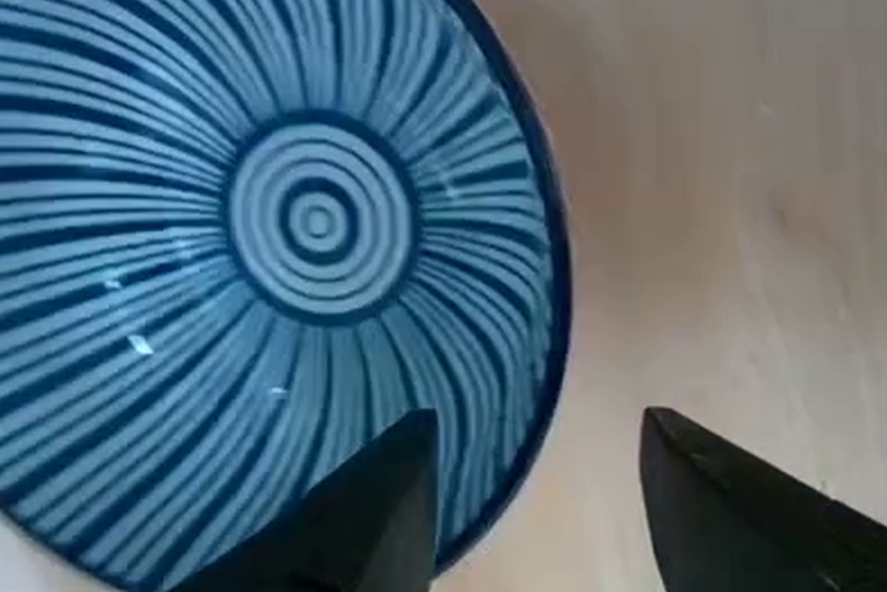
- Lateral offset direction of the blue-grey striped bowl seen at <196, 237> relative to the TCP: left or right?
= left
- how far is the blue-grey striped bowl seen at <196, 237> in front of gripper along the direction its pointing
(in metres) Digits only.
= 0.061
